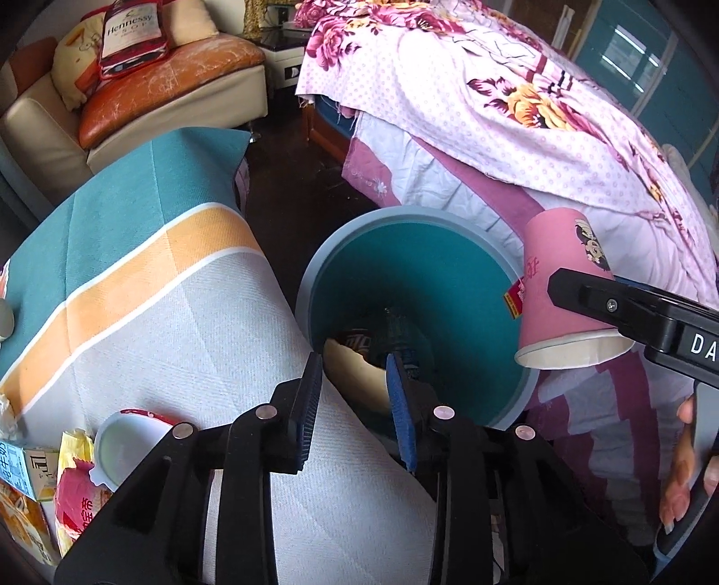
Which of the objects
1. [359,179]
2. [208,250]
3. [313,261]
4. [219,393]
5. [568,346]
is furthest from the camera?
[359,179]

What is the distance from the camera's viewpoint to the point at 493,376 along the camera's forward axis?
0.28 meters

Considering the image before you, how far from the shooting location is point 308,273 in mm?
225

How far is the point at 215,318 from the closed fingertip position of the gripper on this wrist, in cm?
8.4

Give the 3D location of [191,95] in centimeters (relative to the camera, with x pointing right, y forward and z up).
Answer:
(-47.0, 55.0, 57.9)

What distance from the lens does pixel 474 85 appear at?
0.23 metres

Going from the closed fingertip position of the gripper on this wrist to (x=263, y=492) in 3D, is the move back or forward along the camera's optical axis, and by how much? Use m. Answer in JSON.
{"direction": "back", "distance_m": 0.085}

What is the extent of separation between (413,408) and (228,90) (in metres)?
0.95

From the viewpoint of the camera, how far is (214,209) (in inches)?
7.27

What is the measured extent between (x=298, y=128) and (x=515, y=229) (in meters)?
1.04

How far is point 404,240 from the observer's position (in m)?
0.30

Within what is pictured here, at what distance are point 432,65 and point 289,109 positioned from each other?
1.07 meters

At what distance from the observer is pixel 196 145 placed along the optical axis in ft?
0.77

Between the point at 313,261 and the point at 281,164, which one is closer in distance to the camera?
the point at 313,261

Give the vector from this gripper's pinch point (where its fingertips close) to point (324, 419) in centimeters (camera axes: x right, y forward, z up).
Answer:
(-1.4, 0.2, -3.1)

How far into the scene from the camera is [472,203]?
351mm

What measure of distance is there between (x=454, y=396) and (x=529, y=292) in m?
0.25

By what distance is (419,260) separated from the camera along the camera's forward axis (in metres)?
0.33

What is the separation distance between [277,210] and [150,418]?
2.685 ft

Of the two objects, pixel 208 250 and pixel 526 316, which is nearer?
pixel 526 316

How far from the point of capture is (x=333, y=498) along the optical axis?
115 millimetres

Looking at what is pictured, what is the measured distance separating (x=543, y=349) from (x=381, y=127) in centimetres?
41.5

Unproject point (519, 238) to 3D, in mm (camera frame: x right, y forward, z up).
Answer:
(222, 313, 72)

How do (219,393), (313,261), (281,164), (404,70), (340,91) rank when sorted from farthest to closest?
1. (281,164)
2. (340,91)
3. (404,70)
4. (313,261)
5. (219,393)

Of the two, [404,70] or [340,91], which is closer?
[404,70]

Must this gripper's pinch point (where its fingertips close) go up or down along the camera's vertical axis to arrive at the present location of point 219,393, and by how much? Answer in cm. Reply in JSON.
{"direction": "down", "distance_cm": 2.0}

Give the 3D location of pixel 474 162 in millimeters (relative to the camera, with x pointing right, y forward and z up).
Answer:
(150, 286, 159)
